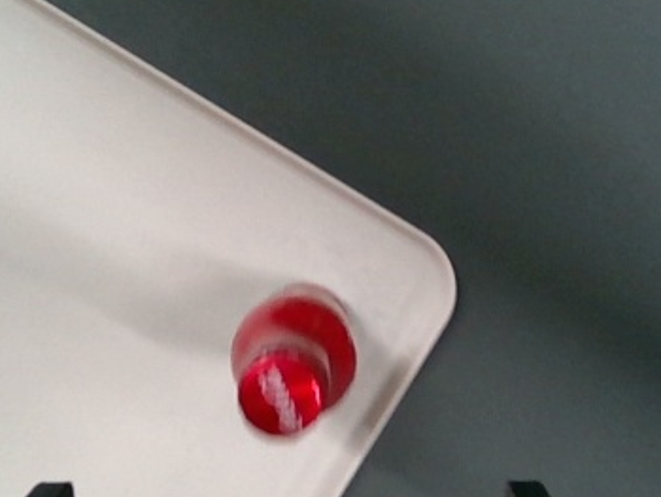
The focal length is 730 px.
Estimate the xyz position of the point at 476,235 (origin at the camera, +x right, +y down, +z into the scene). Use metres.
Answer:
(0.082, -0.007, 0.409)

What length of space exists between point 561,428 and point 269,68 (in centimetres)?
26.0

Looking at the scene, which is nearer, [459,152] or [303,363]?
[303,363]

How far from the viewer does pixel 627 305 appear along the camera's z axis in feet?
1.348

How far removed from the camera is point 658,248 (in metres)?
0.411

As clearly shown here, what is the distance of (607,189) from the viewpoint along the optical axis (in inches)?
16.15

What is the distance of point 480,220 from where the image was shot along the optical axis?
0.408 m

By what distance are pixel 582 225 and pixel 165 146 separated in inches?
9.36

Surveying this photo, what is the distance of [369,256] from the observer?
405mm

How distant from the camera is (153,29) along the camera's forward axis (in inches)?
15.88

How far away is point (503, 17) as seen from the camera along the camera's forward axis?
0.409 m

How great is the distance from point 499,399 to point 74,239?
0.253m

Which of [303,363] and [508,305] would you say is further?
[508,305]

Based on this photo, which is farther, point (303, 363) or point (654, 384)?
point (654, 384)

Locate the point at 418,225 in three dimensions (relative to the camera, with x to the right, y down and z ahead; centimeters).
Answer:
(4.9, -1.3, 40.8)

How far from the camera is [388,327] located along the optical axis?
0.406 meters

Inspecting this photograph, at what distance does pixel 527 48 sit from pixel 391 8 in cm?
8.0

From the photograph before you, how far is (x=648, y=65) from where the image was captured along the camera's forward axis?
1.348ft

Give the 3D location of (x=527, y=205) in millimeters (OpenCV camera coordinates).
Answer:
(111, -24, 409)

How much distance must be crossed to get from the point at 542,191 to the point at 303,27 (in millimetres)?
163

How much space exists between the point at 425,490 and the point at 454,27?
261 mm
